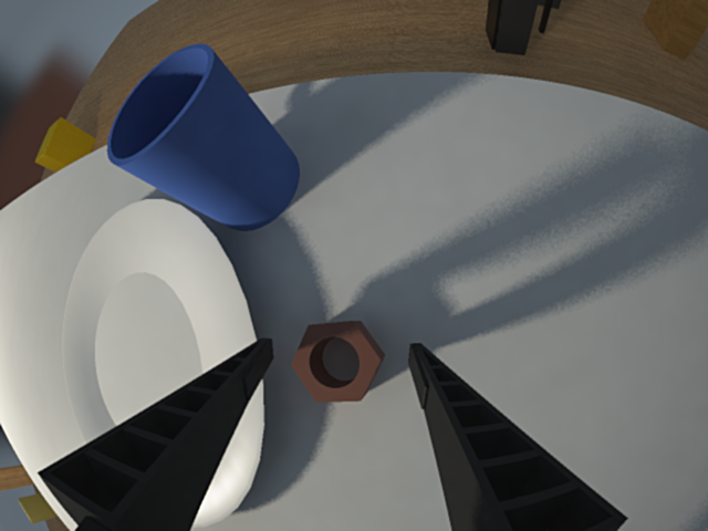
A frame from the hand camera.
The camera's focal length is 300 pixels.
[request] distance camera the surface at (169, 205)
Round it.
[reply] 18 cm
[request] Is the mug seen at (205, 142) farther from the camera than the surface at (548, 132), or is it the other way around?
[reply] the surface at (548, 132)
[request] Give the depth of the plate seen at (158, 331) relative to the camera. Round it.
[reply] 18 cm
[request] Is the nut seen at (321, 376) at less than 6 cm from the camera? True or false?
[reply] false
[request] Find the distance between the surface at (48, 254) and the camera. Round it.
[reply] 27 cm
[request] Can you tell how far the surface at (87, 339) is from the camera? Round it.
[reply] 20 cm
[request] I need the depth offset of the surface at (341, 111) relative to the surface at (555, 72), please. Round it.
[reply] -88 cm
